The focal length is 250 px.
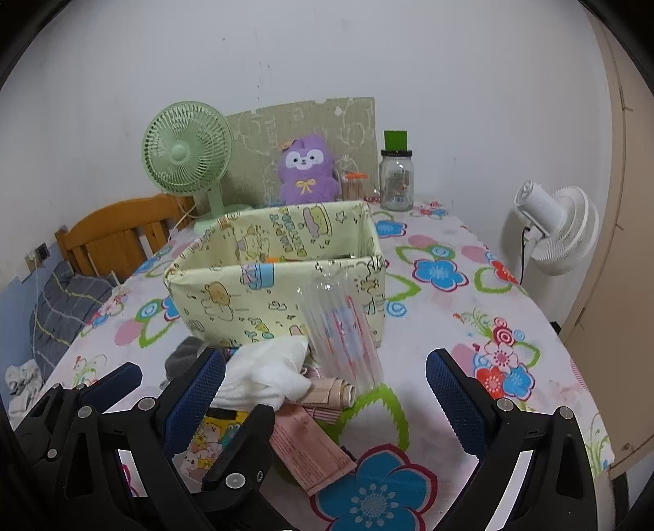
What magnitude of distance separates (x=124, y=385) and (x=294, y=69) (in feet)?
2.349

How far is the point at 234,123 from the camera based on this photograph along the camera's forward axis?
0.565 meters

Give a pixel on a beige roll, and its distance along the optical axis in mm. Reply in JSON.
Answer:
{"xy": [333, 394], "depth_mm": 159}

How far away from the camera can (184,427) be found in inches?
2.57

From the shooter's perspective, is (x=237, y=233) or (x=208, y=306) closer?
(x=208, y=306)

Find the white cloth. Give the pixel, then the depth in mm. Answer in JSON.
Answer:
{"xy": [270, 372], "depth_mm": 149}

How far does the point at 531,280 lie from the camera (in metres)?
0.785

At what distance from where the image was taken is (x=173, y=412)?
0.206ft

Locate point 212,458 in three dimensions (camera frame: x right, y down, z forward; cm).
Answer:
(-7.7, 12.3, 12.9)

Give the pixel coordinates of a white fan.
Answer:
(552,229)

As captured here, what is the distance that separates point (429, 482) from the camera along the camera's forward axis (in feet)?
0.393

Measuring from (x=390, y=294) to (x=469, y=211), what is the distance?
568 mm

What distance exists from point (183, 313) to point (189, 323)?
0.014 metres

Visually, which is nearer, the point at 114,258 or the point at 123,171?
the point at 123,171

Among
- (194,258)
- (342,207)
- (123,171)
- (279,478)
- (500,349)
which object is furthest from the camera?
(123,171)

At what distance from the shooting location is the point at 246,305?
0.666 feet

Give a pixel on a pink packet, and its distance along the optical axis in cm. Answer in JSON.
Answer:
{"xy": [315, 449], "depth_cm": 14.6}

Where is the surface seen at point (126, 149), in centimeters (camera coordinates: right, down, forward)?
(-67.5, -44.5, 56.8)

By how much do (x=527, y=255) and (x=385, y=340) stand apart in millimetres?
632

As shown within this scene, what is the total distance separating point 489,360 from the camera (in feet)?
0.641

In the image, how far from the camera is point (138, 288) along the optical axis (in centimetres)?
37.7

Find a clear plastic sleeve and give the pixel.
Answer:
(343, 339)
